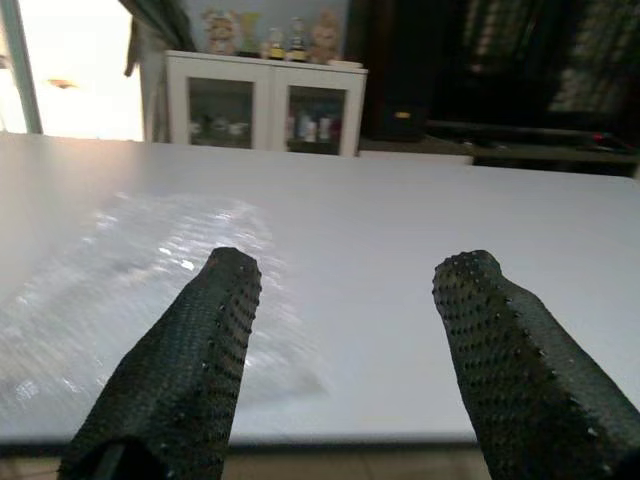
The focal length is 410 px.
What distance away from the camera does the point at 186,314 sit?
0.068 meters

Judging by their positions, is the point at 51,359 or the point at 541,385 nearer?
the point at 541,385

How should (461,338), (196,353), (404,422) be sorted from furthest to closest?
(404,422)
(461,338)
(196,353)

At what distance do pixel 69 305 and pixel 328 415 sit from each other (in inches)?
7.50

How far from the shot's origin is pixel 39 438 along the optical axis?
190mm

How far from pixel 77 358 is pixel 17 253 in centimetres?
16.1

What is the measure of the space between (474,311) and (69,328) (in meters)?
0.258

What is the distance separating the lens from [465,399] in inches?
3.29

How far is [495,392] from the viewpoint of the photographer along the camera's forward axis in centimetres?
7.2

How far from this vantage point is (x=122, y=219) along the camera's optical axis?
1.352 feet

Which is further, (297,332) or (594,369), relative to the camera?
(297,332)

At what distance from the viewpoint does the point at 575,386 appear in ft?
0.201

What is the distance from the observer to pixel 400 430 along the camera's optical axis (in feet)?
0.702

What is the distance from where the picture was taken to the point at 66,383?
21.7 cm

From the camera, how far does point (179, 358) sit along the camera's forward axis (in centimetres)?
6.1

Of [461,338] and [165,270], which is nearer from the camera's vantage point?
[461,338]

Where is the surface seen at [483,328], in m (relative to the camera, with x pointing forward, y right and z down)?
(0.078, 0.032, 0.018)

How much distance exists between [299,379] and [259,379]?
2.3 cm

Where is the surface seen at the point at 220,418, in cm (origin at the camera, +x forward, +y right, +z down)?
(6.8, -1.6, 3.1)

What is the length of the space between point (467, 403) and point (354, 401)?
0.157 metres

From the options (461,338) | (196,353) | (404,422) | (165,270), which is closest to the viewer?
(196,353)

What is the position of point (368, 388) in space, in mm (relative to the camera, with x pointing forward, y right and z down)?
(237, 29, 90)

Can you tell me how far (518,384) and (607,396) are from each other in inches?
0.48
